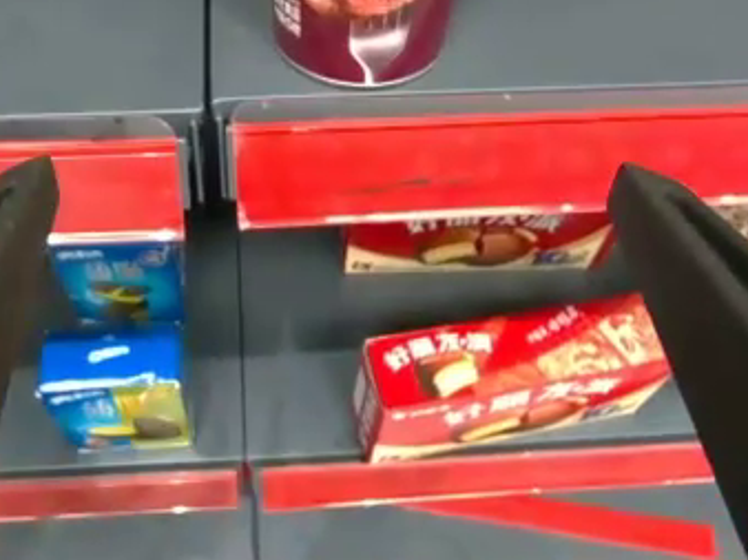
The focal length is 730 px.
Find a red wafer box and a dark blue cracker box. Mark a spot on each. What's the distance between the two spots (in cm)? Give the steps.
Red wafer box: pixel (463, 384), depth: about 49.0 cm
Dark blue cracker box: pixel (109, 372), depth: about 46.9 cm
Gap across the image: about 23.5 cm
Depth gap = 49.0 - 46.9 = 2.1 cm
Distance = sqrt(gap across the image^2 + depth gap^2) = sqrt(23.5^2 + 2.1^2) = 23.6 cm
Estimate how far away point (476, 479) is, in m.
0.569
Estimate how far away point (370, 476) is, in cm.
56.3
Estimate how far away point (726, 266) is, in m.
0.099
